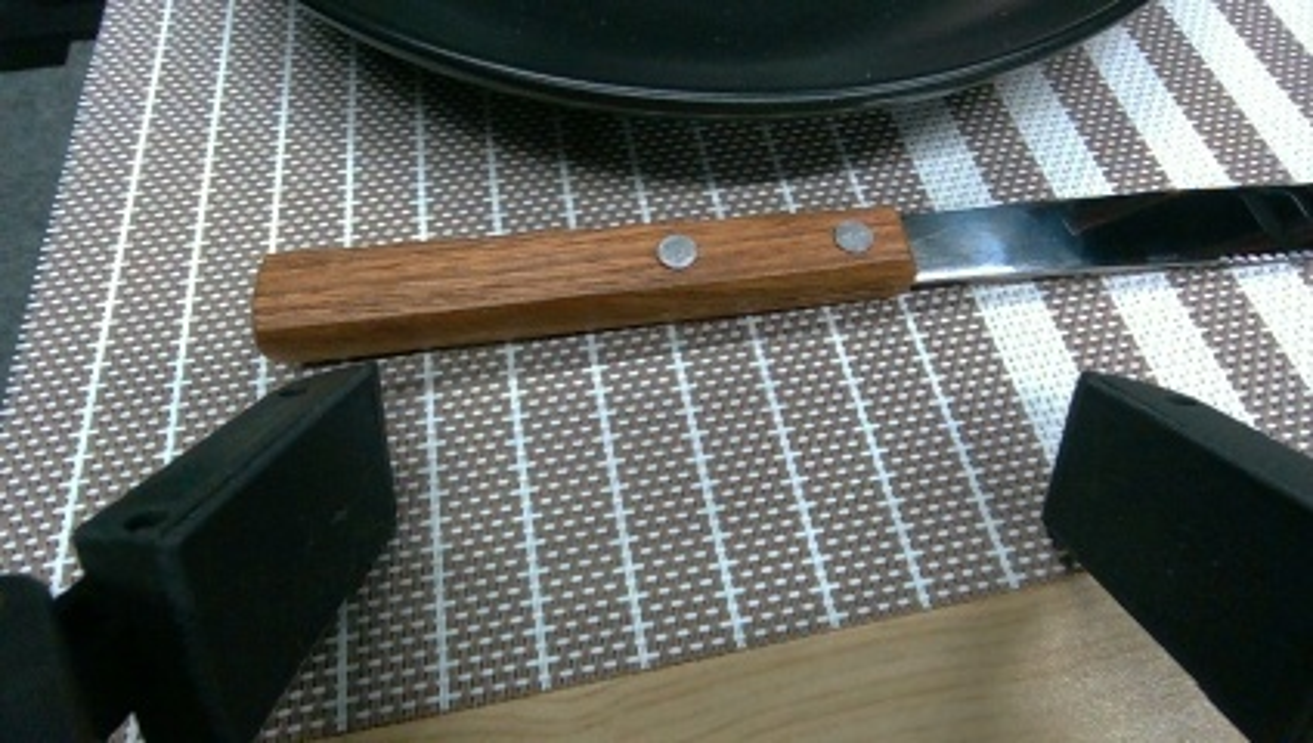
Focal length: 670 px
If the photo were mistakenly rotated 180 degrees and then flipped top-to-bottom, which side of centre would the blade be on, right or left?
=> left
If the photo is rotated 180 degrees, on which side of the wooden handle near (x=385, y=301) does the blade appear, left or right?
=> left
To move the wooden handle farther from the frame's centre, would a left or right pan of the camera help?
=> right
